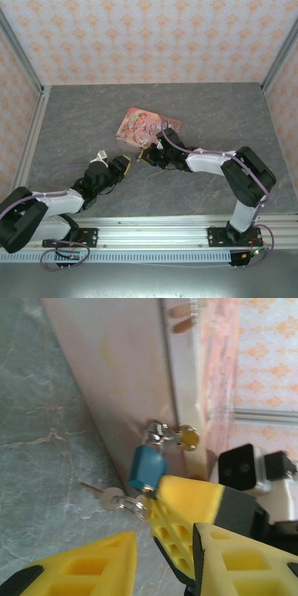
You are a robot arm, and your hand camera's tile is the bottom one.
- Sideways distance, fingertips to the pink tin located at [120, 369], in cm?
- 2.6 centimeters left
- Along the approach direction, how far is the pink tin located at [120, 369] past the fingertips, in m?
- 0.081 meters
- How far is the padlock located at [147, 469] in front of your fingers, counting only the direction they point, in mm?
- 54 millimeters
